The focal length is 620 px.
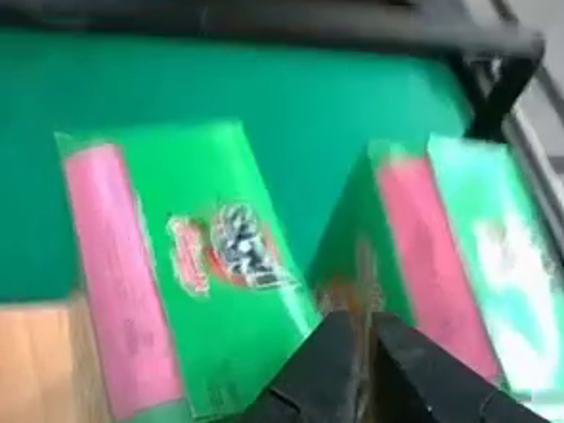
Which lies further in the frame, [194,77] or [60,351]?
[194,77]

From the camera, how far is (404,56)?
45.7 centimetres

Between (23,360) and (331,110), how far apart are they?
0.823 feet

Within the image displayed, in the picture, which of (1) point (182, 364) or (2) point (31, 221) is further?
(2) point (31, 221)

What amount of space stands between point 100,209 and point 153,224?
0.034 feet

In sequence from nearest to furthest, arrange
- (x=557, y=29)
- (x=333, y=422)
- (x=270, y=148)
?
(x=333, y=422) → (x=270, y=148) → (x=557, y=29)

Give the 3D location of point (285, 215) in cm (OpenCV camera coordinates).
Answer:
(0.2, 0.2, 34.3)

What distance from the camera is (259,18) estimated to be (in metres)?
0.432

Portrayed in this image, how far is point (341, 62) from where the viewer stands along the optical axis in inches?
17.24

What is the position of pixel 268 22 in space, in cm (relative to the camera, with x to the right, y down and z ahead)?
(-0.9, -12.7, 43.1)

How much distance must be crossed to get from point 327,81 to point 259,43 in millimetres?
54

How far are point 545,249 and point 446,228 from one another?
2.4 centimetres

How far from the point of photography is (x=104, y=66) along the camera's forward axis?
1.254 ft

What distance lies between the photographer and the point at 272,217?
12.1cm

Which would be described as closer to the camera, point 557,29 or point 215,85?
point 215,85

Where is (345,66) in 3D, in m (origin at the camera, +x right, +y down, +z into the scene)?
(0.044, -0.100, 0.436)

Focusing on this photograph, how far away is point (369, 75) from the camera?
0.436 m

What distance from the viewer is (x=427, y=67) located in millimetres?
456

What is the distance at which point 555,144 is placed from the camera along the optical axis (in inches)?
66.77

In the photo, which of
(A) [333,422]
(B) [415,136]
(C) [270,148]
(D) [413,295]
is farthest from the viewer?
(B) [415,136]

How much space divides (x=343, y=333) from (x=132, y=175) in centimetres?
5.2

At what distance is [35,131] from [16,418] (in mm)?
179

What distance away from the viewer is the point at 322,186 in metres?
0.362
